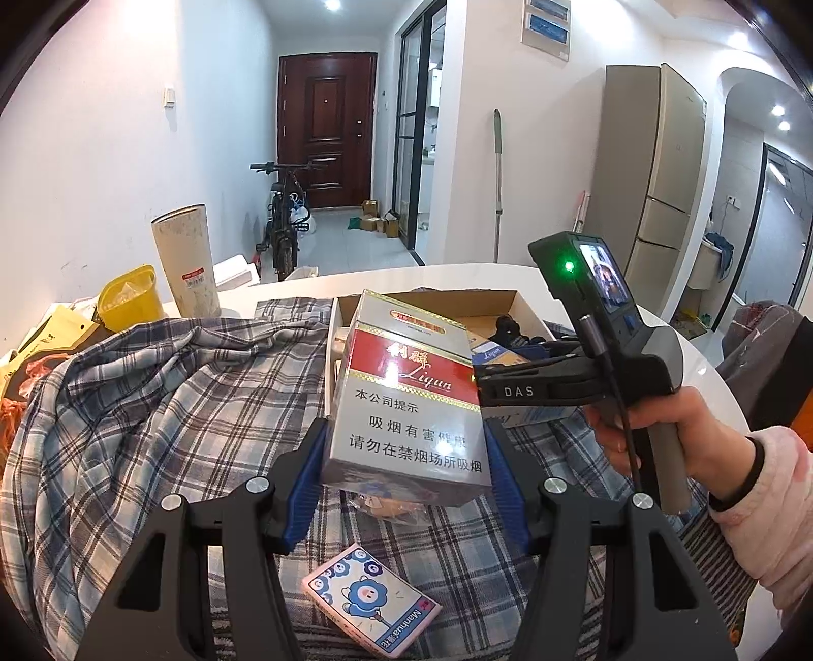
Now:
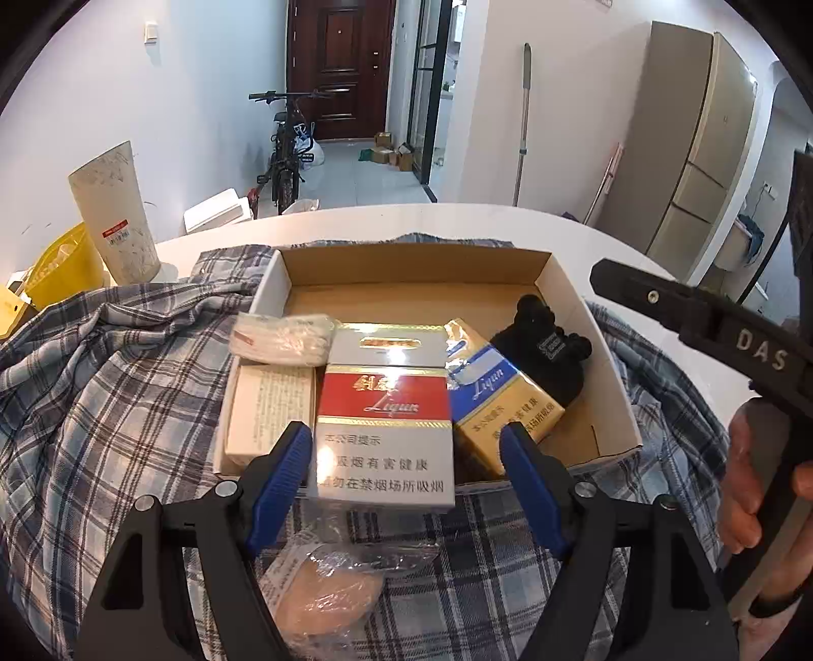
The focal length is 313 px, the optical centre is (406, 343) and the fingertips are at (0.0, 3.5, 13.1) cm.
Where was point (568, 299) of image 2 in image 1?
[529, 318]
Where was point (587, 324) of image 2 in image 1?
[542, 330]
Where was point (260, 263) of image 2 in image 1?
[312, 309]
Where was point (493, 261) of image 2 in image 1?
[476, 301]
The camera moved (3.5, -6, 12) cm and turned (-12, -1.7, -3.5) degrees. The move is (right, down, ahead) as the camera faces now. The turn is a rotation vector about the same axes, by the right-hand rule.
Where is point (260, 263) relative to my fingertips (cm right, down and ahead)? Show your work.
Match in image 1: (312, 309)
Lens distortion: too large to triangulate
Depth ≈ 28.6 cm
Right of the camera ≈ -14.8 cm
Down from the camera ≈ -8.1 cm
From the fingertips = (right, down, depth) − fingertips = (-14.8, -8.1, 28.6) − (0.0, 3.5, 13.1) = (-14.8, -11.6, 15.5) cm
Between the fingers? no
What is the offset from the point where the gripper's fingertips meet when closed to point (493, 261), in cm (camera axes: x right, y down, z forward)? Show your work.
Match in image 1: (476, 301)
Lens distortion: too large to triangulate
Depth ≈ 25.5 cm
Right of the camera ≈ 7.5 cm
Down from the camera ≈ -7.0 cm
From the fingertips = (right, down, depth) − fingertips = (7.5, -7.0, 25.5) − (0.0, 3.5, 13.1) = (7.5, -10.5, 12.4) cm
Between the fingers? no
